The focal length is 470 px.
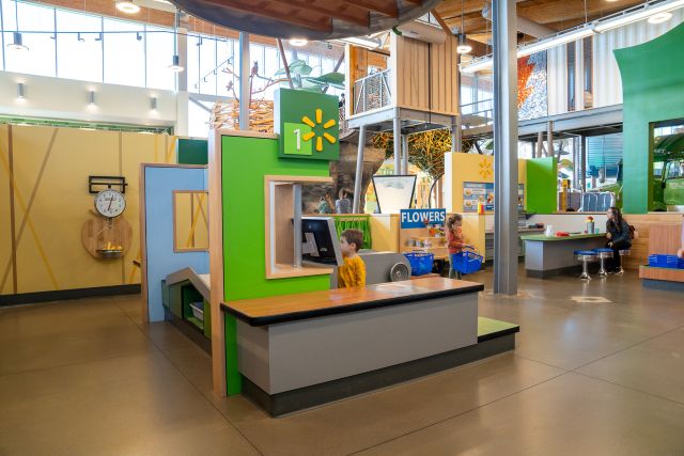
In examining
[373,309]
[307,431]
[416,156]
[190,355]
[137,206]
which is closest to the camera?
[307,431]

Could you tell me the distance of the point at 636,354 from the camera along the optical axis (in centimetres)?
460

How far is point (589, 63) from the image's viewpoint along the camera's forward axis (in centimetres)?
1673

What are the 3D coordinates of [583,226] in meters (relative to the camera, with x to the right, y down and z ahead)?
(6.28, -0.03, 12.19)

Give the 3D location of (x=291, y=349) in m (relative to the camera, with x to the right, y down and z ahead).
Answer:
(-0.36, 0.86, 3.31)

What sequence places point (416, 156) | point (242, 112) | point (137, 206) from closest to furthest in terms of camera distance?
point (242, 112) → point (137, 206) → point (416, 156)

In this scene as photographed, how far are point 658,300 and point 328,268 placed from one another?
596 centimetres

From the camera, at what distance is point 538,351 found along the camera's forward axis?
4766 millimetres

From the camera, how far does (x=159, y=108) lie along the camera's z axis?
16047 millimetres

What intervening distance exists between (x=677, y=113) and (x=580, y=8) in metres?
8.75

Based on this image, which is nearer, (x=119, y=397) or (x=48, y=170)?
(x=119, y=397)

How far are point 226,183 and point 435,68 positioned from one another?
38.3 ft

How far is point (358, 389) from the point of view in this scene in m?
3.67

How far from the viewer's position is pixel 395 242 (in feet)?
32.8

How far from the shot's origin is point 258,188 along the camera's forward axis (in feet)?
12.4

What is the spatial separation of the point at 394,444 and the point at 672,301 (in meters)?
6.38

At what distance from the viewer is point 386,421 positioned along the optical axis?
322 centimetres

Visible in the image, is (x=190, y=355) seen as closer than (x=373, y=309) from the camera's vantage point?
No

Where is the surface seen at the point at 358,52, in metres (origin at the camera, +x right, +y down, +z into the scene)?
(0.54, -5.71, 15.23)

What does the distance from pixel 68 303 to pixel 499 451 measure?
24.6ft

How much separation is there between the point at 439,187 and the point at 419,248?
12170 mm

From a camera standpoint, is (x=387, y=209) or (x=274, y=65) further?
(x=274, y=65)

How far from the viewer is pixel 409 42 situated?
13.3 meters
